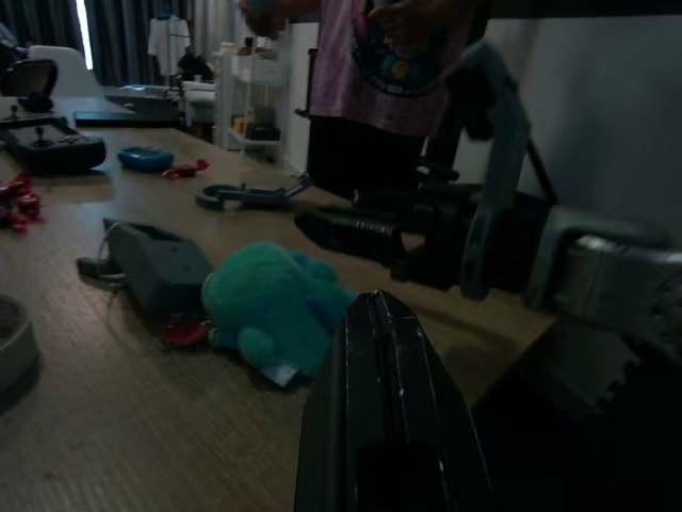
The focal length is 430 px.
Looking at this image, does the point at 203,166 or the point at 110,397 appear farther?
the point at 203,166

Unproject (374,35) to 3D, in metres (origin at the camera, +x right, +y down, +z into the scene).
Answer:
(0.067, -0.469, 0.922)

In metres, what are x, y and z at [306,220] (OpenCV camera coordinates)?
(-0.024, -0.024, 0.286)

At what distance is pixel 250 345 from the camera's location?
0.892ft

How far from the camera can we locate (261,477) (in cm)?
20.7

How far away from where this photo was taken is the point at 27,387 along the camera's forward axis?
9.51 inches

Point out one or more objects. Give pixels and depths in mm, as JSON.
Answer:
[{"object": "plush", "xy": [272, 303], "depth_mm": 281}]

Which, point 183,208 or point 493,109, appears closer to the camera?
point 493,109

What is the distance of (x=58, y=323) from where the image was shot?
0.965 feet

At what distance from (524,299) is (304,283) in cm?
13.5

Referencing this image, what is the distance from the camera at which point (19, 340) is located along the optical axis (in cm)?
23.7

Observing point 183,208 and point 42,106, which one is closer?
point 183,208

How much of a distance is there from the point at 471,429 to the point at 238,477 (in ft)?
0.565

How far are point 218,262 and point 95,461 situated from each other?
21.3 cm

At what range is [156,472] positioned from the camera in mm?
204

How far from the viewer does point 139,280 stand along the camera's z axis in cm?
30.5

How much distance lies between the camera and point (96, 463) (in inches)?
8.04

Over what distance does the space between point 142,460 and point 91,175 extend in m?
0.495
